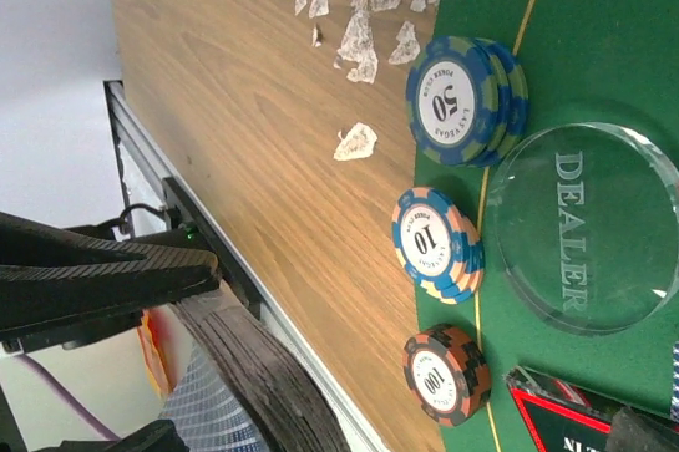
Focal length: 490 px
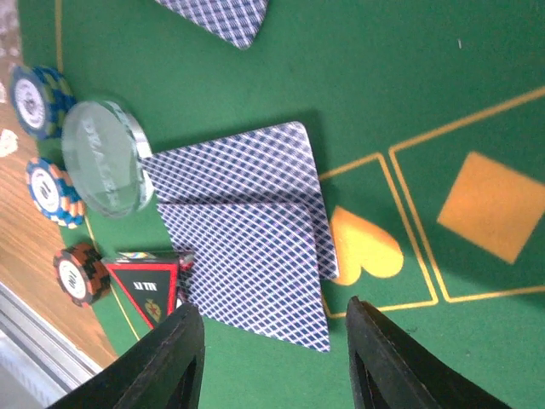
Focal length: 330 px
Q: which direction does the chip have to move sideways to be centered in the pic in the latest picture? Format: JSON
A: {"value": "right"}
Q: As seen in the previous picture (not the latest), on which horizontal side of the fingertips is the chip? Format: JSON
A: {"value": "right"}
